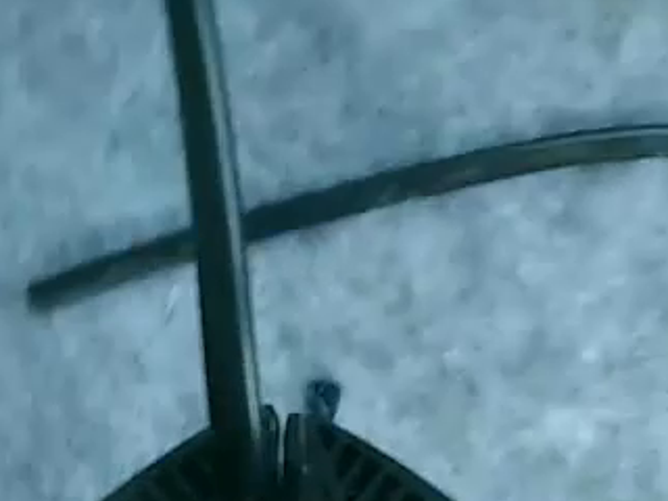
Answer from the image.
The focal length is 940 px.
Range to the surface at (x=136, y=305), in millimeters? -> 144
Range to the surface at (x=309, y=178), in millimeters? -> 142
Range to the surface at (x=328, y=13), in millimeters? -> 138
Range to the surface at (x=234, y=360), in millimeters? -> 109
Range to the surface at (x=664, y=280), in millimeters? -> 150
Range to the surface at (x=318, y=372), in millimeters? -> 148
